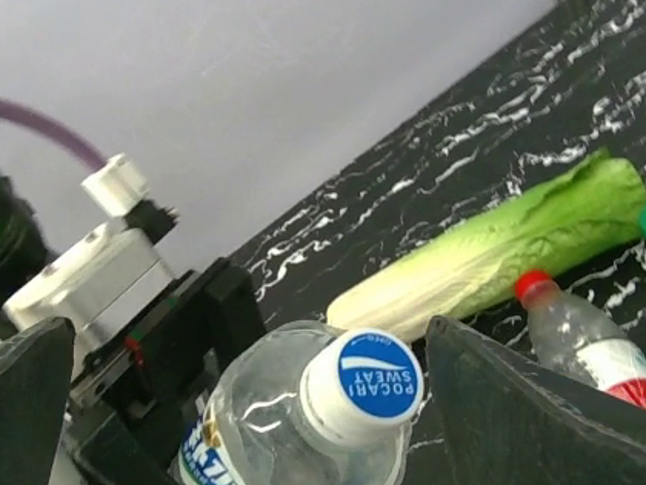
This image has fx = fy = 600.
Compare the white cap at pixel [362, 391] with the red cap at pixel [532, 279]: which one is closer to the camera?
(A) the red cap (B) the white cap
B
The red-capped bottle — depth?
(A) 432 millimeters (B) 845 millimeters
A
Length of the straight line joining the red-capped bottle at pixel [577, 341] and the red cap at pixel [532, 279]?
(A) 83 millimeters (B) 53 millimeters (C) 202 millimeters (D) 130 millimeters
A
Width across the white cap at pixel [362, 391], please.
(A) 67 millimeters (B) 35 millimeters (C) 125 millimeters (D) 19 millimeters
B
